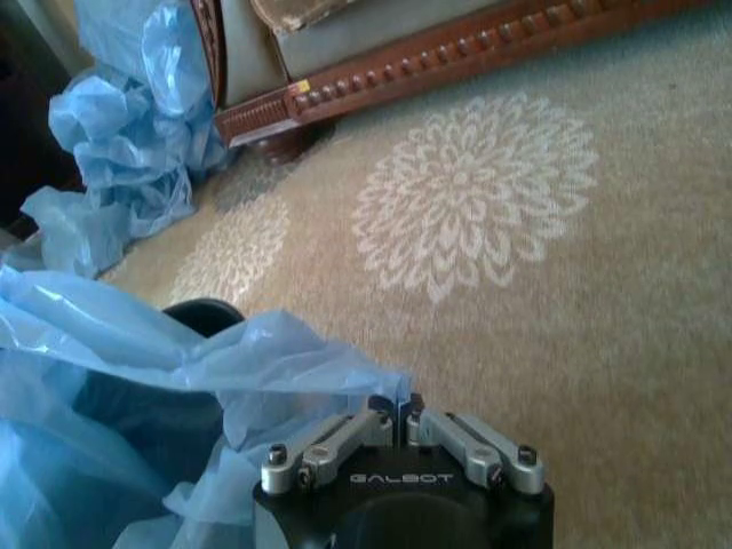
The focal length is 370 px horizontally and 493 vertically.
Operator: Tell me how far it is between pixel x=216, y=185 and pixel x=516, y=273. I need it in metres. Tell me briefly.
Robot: Around 0.97 m.
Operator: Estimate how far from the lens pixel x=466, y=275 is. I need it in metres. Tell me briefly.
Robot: Looks like 0.57 m.
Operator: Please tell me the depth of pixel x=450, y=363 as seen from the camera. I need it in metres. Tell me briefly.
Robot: About 0.50 m.
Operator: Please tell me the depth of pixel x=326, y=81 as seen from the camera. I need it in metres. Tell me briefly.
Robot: It's 0.85 m away.
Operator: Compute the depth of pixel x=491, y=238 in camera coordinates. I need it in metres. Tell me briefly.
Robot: Pixel x=491, y=238 sits about 0.59 m away.
